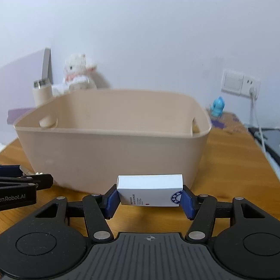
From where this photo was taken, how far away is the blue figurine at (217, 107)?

20.6 in

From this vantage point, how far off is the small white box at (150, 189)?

4.7 in

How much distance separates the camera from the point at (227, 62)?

19.7 in

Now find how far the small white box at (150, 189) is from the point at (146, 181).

0.3 in

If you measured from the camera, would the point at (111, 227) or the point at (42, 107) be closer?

the point at (111, 227)

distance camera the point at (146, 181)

4.9 in

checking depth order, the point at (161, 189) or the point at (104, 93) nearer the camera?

the point at (161, 189)

